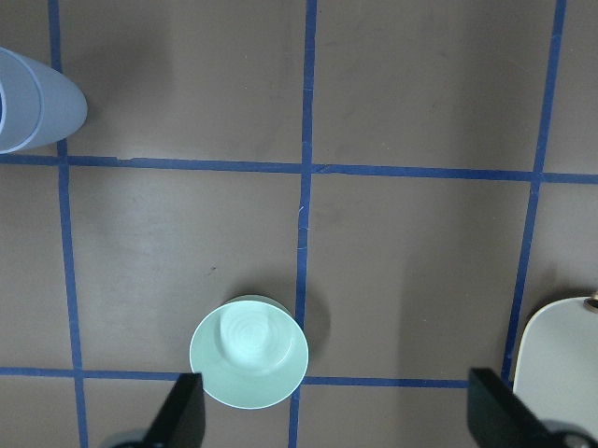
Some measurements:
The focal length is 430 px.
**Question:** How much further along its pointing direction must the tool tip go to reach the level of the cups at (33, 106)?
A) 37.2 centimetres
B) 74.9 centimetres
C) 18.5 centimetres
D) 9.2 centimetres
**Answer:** C) 18.5 centimetres

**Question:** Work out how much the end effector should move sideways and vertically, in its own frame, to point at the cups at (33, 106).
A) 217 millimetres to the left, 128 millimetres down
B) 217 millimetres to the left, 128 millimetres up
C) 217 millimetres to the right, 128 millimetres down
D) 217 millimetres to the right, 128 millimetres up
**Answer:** B) 217 millimetres to the left, 128 millimetres up

